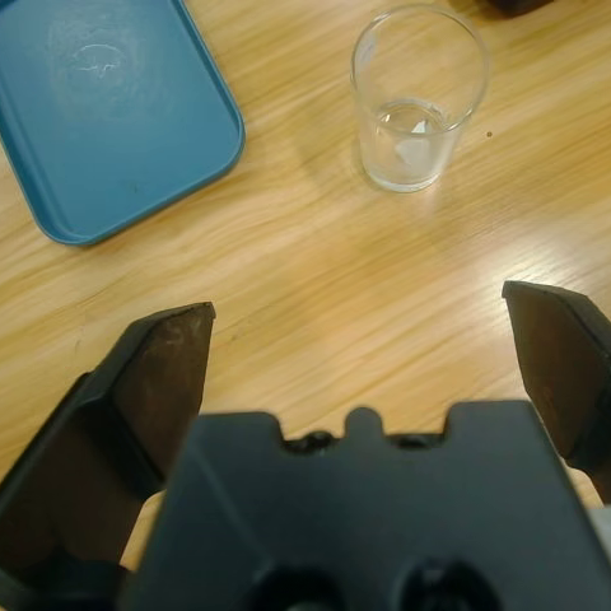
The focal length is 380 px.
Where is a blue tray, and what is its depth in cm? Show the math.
Position in the image: (111, 102)
Edge pixels: (0, 135), (205, 47)
Apparent size = √((205 − 0)² + (135 − 47)²) = 223 px
Physical size ≈ 17.7 cm
Distance = focal length × physical size ÷ apparent size = 380 × 17.7 ÷ 223 = 30.2 cm
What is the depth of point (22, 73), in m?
0.291
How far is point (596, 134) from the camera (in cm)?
27.3
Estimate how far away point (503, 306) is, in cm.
27.3
